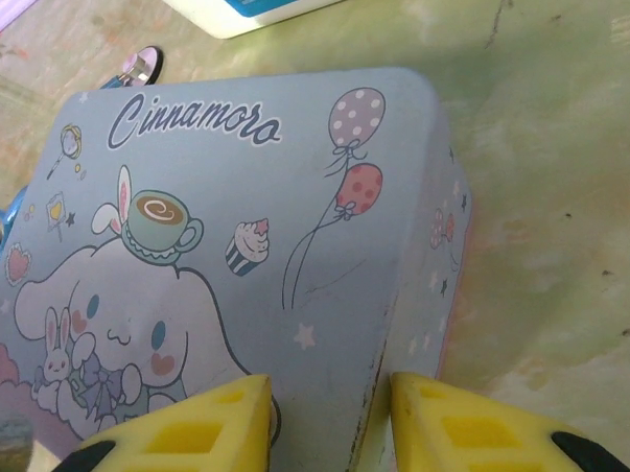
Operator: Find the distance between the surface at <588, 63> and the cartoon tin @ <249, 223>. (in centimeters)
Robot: ~13.9 cm.
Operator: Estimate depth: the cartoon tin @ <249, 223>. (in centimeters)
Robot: ~11.1 cm.
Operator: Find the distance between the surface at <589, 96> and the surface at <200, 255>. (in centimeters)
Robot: ~14.7 cm.
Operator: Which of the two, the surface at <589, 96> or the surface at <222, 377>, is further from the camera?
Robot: The surface at <589, 96>.
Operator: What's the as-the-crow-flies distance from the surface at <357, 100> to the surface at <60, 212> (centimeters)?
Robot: ~13.4 cm.
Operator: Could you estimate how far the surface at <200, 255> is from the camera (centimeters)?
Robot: ~11.9 cm.
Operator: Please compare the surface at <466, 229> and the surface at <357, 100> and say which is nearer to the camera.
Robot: The surface at <357, 100>.
